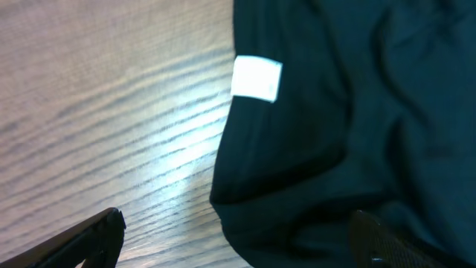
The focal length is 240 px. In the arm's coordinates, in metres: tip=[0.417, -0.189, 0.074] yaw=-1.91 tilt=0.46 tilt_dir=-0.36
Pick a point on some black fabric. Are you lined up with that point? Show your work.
Black fabric: at (359, 144)
Spot straight below the gripper: (235, 185)
Offset right in the image: about 0.088 m
Offset up in the image: about 0.030 m
Image right, in the arm's axes = (cos(yaw), sin(yaw)) = (cos(-1.91), sin(-1.91)) = (-0.333, -0.943)
Image up, in the arm's axes = (-sin(yaw), cos(yaw)) = (0.943, -0.333)
Move = offset right * image right + offset up * image up = 0.088 * (-0.333, -0.943) + 0.030 * (0.943, -0.333) = (-0.001, -0.093) m
Goal = tip + move = (0.417, -0.189) + (-0.001, -0.093) = (0.416, -0.282) m
Distance to move = sqrt((-0.001)^2 + (-0.093)^2) = 0.093 m
Lined up (within 0.02 m)? 0.093 >= 0.02, so no
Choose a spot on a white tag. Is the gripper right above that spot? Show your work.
White tag: at (256, 70)
Spot straight below the gripper: (235, 185)
Offset right in the image: about 0.016 m
Offset up in the image: about 0.082 m
Image right, in the arm's axes = (cos(yaw), sin(yaw)) = (cos(-1.91), sin(-1.91)) = (-0.333, -0.943)
Image up, in the arm's axes = (-sin(yaw), cos(yaw)) = (0.943, -0.333)
Move = offset right * image right + offset up * image up = 0.016 * (-0.333, -0.943) + 0.082 * (0.943, -0.333) = (0.072, -0.042) m
Goal = tip + move = (0.417, -0.189) + (0.072, -0.042) = (0.489, -0.231) m
Distance to move = sqrt(0.072^2 + (-0.042)^2) = 0.083 m
Lined up (within 0.02 m)? 0.083 >= 0.02, so no
